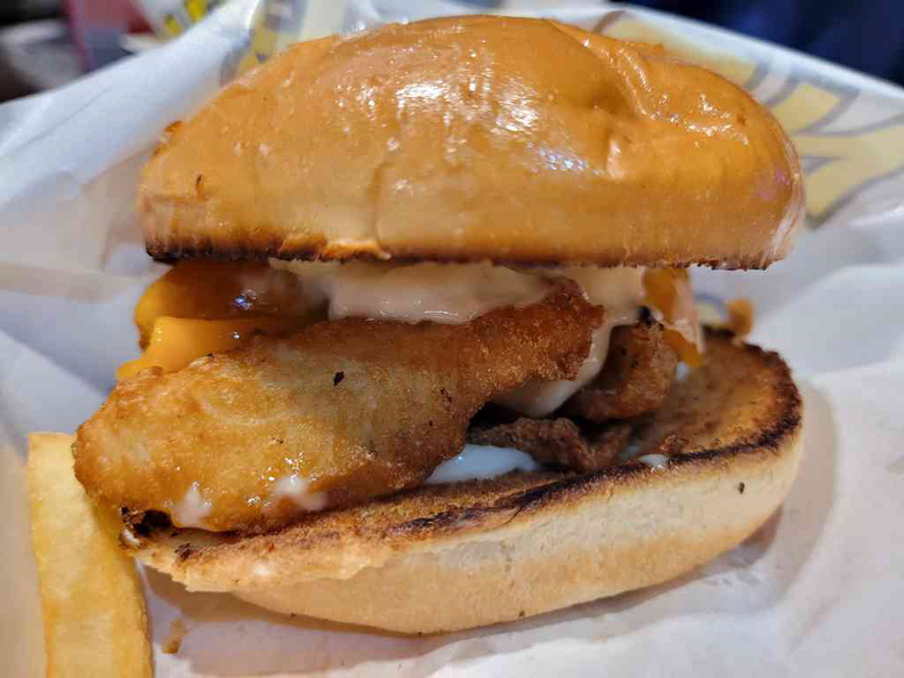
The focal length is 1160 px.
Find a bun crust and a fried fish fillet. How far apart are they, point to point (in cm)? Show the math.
Bun crust: pixel (530, 522), depth ≈ 18.0 cm
Fried fish fillet: pixel (316, 412), depth ≈ 18.0 cm
Offset in the image plane ≈ 3.7 cm
Depth offset = 18.0 - 18.0 = 0.0 cm
Distance = √(offset in the image plane² + depth offset²) = √(3.7² + 0.0²) = 3.7 cm
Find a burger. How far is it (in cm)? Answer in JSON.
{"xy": [450, 331], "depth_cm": 18.7}
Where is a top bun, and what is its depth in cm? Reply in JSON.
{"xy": [476, 158], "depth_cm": 16.3}
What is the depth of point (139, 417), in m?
0.176
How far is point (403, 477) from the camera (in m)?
0.183
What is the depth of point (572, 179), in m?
0.163
